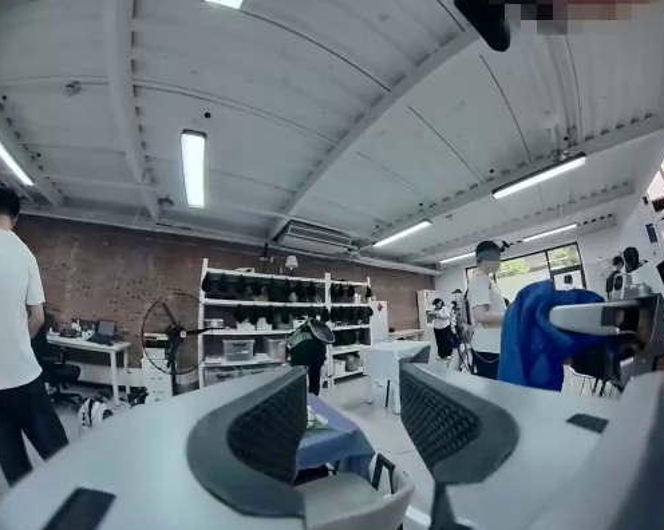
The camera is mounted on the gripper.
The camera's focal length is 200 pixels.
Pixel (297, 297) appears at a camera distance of 330 cm.
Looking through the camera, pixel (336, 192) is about 271 cm away.
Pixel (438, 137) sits 167 cm from the camera.
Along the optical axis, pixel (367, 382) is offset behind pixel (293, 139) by 139 cm.
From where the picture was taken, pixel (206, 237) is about 319 cm away.
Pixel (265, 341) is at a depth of 303 cm.
